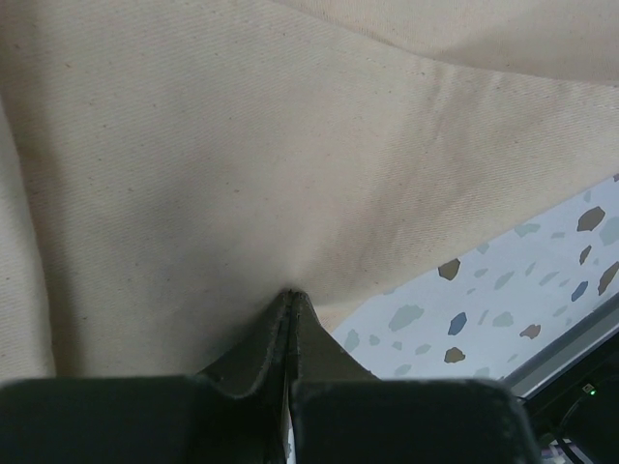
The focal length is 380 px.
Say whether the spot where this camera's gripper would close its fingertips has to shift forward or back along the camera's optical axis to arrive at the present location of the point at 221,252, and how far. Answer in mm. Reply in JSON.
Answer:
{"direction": "back", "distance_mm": 25}

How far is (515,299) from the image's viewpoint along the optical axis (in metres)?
0.220

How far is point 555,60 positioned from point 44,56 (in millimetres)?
163

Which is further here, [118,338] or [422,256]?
[422,256]

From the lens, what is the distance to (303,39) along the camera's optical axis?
0.101 m

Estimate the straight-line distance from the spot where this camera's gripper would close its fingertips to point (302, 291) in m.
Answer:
0.004

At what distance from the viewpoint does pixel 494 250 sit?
0.192 meters

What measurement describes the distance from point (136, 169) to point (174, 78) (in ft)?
0.086

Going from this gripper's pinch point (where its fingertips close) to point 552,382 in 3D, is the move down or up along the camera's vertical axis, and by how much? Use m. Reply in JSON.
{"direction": "down", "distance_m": 0.090}

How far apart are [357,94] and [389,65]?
0.044 ft

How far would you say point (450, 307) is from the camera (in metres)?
0.200

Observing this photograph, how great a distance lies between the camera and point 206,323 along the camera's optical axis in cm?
13.5

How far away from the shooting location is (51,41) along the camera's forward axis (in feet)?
0.263

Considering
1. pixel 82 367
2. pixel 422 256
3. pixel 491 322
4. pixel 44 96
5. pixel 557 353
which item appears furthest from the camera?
pixel 557 353

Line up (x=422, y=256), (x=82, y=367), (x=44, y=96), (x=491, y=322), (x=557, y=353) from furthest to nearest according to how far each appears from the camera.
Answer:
(x=557, y=353)
(x=491, y=322)
(x=422, y=256)
(x=82, y=367)
(x=44, y=96)

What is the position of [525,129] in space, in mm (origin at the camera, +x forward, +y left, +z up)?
(138, -77, 39)

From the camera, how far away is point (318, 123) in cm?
11.6

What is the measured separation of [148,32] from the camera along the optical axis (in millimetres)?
86

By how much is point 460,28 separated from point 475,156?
0.143 feet

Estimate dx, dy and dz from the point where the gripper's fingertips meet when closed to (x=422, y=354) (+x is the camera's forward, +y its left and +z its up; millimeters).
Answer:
(61, -67, -42)

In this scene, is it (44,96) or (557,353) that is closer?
(44,96)

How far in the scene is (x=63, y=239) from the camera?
103 millimetres

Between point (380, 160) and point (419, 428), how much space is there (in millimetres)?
112

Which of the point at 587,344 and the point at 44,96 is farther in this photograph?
the point at 587,344

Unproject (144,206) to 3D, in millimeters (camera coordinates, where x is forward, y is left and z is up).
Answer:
(107, 49, 8)

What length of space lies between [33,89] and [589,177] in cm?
18.3

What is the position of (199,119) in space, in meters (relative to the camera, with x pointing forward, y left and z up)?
(0.100, 0.031, 0.031)
